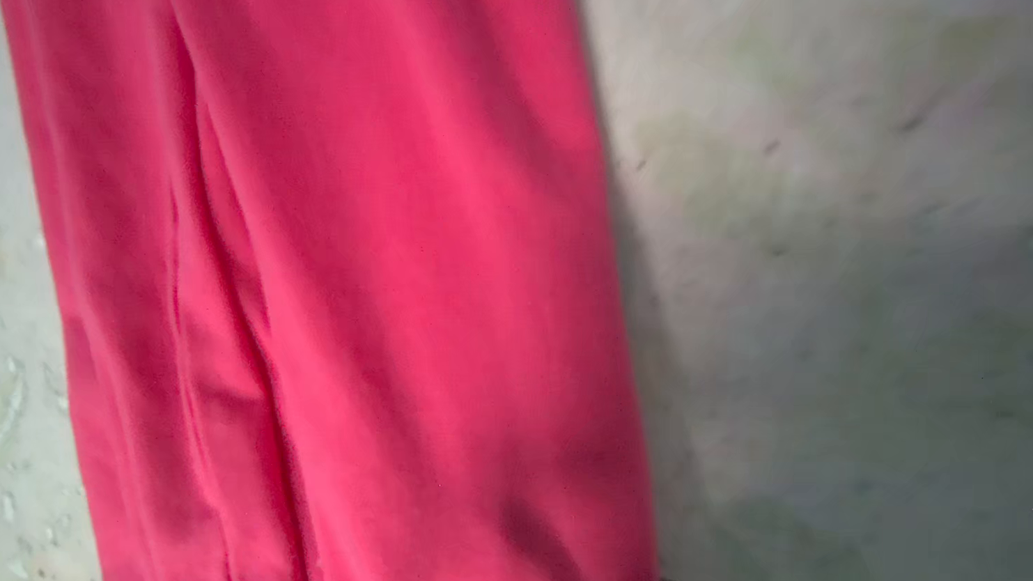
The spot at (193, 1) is 1.8 cm above the table.
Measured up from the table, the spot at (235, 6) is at 1.6 cm.
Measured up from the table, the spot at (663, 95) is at 0.0 cm.
